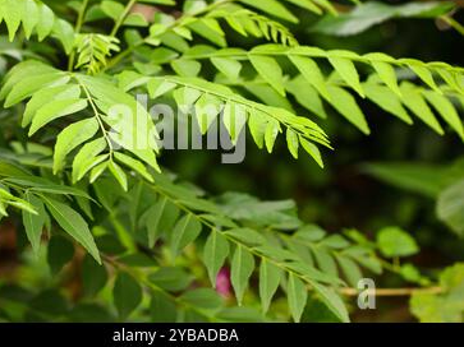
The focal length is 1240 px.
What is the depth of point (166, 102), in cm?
65.6
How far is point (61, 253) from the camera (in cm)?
66.4
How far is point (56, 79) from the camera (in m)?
0.557
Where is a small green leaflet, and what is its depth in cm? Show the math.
Location: (73, 225)
Endpoints: (46, 197), (100, 262)
Apparent size = sqrt((100 - 46)^2 + (262 - 197)^2) = 85 px
Actual size ≈ 3.7 cm
Depth = focal length * actual size / apparent size = 1240 * 3.7 / 85 = 54.0 cm
